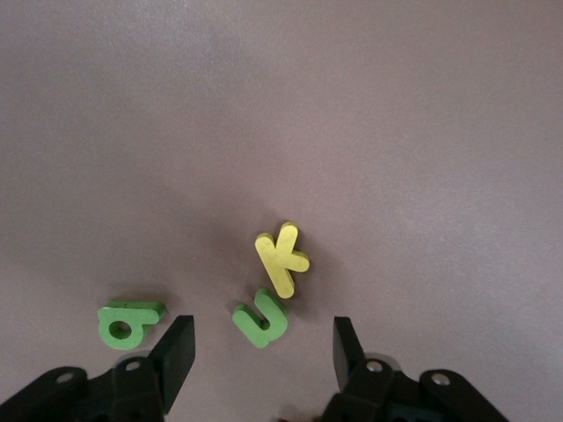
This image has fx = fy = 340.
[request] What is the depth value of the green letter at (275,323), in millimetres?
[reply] 171
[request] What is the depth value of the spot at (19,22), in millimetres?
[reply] 155
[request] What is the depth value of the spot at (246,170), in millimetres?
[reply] 164
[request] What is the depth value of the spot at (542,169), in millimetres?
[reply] 159
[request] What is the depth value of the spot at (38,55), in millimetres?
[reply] 158
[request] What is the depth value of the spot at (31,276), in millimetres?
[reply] 179
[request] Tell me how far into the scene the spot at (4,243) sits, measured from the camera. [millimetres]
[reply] 176
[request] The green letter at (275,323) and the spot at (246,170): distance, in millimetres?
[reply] 77
